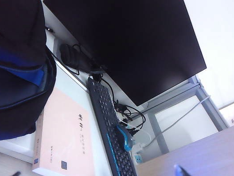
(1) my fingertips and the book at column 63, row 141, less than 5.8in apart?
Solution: No
